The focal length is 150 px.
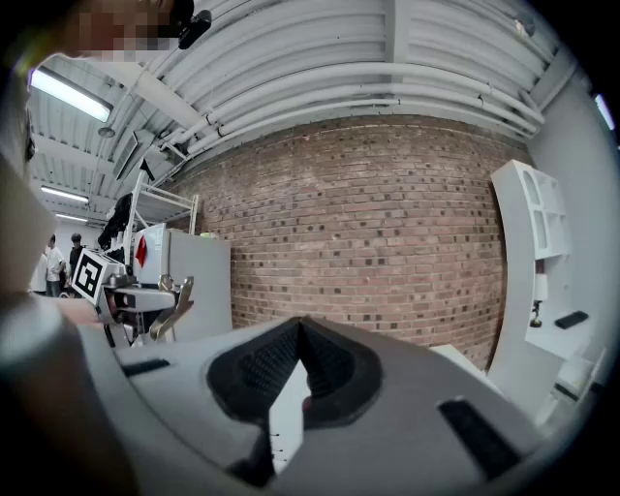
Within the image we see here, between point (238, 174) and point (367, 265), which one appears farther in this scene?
point (238, 174)

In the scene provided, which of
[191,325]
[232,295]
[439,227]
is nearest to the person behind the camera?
[191,325]

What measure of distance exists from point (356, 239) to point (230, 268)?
0.937 m

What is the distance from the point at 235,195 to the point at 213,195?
0.977ft

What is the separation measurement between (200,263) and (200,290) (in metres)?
0.168

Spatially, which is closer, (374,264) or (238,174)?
(374,264)

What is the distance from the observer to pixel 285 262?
3.273 feet

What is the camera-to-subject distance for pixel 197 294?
0.744 meters

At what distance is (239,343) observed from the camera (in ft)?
0.226

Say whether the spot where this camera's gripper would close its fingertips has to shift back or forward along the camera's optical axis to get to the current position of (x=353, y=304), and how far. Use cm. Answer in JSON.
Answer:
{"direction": "forward", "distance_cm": 75.6}

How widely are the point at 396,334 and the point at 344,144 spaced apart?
1.374m

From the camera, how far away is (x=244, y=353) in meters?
0.060

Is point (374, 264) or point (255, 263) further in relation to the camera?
point (255, 263)

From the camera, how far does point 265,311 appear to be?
3.303 ft

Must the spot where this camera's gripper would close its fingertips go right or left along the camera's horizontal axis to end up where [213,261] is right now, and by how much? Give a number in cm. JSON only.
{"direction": "left", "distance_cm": 61.1}

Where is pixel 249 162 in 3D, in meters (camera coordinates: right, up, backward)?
(-0.505, 0.762, -1.154)

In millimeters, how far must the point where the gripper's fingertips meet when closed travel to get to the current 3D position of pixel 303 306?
903

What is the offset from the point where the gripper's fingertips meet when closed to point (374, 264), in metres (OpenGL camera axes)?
(0.426, -0.053, -0.744)

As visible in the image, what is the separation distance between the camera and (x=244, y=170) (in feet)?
3.799

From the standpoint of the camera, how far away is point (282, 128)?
1101mm

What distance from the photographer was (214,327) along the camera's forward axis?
845mm

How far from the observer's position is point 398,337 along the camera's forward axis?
0.763 meters

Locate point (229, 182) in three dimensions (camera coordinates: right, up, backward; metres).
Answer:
(-0.706, 0.597, -1.193)

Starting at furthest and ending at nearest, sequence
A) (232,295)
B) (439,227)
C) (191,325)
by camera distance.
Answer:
(232,295)
(439,227)
(191,325)

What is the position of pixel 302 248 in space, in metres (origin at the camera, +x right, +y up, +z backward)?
(-0.023, -0.005, -0.974)

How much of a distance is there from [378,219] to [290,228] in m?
0.586

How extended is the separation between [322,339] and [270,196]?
111.7cm
